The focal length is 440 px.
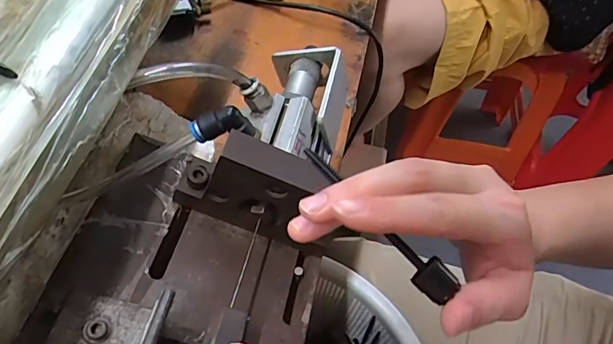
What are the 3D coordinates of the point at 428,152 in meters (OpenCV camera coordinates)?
(0.324, -0.052, 1.170)

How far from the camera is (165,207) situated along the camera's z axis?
0.278 metres

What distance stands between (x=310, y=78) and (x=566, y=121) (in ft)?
4.093

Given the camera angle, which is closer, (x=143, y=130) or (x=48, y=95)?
(x=48, y=95)

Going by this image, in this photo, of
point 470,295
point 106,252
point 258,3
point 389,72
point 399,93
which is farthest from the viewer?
point 399,93

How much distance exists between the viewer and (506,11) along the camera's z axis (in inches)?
28.27

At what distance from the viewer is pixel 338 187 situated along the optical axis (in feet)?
0.605

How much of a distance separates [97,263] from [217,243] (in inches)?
2.73

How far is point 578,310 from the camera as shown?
1.432ft

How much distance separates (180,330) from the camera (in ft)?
0.810

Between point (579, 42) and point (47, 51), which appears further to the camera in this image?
point (579, 42)

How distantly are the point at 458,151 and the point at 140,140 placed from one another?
100.8 centimetres

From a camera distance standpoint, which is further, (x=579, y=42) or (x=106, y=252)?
(x=579, y=42)

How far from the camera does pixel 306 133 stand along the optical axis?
0.276 meters

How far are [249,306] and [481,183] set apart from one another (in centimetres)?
15.3

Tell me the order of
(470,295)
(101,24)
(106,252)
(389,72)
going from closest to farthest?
(470,295) < (101,24) < (106,252) < (389,72)

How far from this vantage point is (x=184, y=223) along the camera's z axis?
0.918ft

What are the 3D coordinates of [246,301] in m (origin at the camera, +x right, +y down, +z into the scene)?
(-0.037, 0.079, 0.270)

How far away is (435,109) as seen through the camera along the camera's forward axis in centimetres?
110.1

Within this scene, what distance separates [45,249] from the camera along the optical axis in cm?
25.7

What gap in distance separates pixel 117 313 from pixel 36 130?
0.106 meters

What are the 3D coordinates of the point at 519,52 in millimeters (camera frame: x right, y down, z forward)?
(383, -215, 791)

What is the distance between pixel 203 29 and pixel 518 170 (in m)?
1.004
